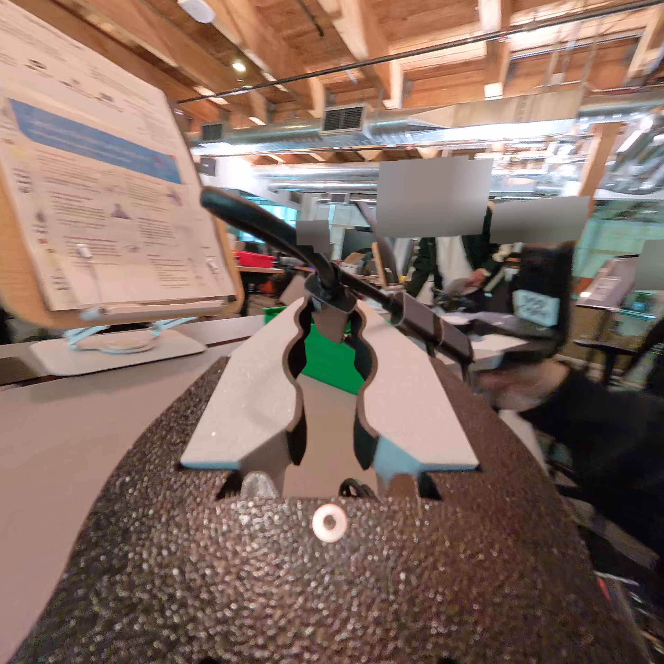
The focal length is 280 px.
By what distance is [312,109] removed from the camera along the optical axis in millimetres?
4233

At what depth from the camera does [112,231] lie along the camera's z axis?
1.308 feet

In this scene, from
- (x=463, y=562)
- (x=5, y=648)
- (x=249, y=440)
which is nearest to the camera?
(x=463, y=562)

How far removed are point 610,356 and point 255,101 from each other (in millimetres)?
5861

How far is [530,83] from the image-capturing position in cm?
321.7

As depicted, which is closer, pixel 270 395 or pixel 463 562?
pixel 463 562

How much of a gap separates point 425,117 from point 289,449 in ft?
14.102

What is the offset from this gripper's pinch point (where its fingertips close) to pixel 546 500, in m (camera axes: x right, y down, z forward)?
(0.044, 0.049, -0.096)

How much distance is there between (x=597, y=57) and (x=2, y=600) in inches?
197.99

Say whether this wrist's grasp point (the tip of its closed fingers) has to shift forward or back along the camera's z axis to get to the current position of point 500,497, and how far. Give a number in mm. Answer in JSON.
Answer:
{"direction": "back", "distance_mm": 95}

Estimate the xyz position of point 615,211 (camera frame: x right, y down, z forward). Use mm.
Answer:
(4873, -2076, 4784)

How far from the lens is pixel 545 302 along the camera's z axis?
268 mm

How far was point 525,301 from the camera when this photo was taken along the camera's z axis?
0.288 metres

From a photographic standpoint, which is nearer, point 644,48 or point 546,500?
point 546,500

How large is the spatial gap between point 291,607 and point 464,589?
0.026 metres

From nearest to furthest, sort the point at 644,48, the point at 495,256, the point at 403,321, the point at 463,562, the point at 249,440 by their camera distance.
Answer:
the point at 463,562
the point at 249,440
the point at 403,321
the point at 495,256
the point at 644,48

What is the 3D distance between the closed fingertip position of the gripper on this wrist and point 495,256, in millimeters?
1538

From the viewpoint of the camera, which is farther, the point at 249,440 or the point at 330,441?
the point at 330,441

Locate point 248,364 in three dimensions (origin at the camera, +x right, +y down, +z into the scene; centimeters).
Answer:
(-2.8, 1.1, 9.2)

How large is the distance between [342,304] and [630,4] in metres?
3.405

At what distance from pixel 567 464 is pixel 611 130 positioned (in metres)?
3.570

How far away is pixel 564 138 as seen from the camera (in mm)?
3259

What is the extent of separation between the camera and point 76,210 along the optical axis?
368mm

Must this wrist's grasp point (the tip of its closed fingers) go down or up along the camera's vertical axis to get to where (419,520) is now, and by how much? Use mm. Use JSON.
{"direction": "down", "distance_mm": 48}

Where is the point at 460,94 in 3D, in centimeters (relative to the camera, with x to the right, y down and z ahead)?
(166.0, -305.5, 359.0)

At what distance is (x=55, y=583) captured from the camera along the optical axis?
16.9cm

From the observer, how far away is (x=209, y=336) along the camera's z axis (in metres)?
0.649
